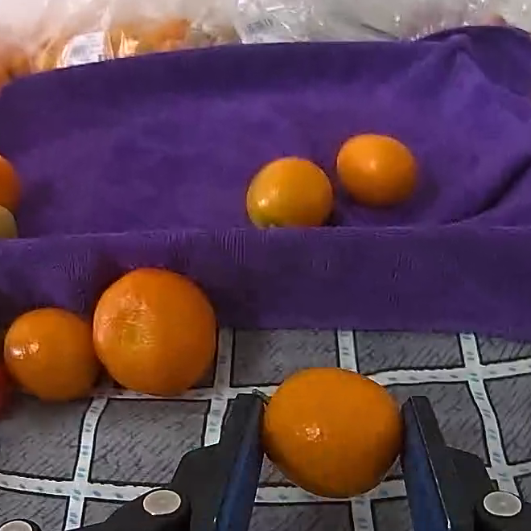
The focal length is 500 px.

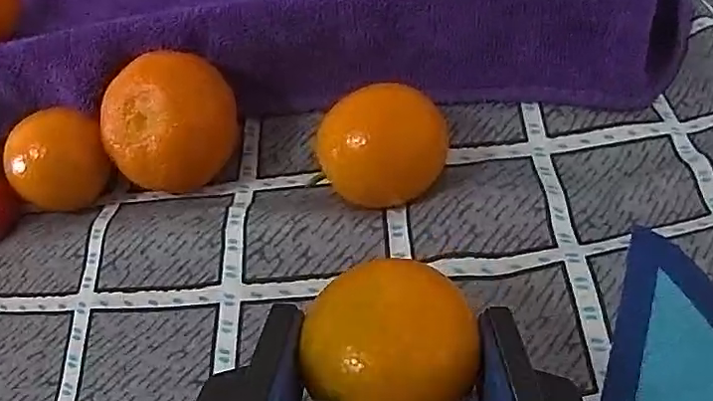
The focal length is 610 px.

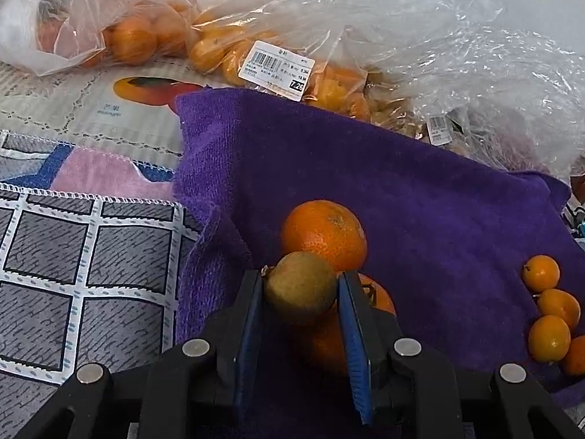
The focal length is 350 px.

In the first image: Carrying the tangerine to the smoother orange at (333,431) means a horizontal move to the right in the frame.
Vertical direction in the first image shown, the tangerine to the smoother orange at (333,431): down.
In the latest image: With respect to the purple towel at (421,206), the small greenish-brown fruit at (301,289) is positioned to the left in the frame.
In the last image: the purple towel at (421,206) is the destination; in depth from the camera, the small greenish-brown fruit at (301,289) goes farther
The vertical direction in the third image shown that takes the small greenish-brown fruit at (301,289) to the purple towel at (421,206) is up.
